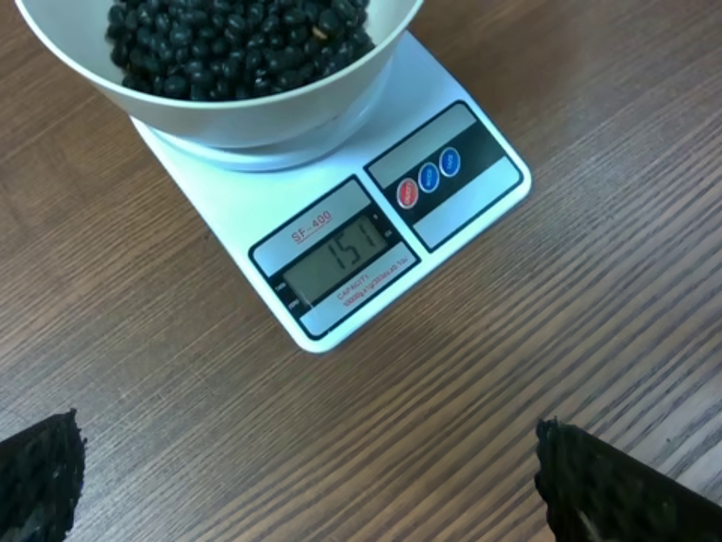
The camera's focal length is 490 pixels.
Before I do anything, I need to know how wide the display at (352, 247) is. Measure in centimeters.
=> Looks like 2.1 centimeters.
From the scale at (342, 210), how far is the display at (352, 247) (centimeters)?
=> It's about 2.0 centimeters.
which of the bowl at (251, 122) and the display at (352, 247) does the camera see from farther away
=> That's the display.
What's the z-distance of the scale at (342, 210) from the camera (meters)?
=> Depth: 0.244 meters.
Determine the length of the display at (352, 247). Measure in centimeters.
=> It measures roughly 5.1 centimeters.
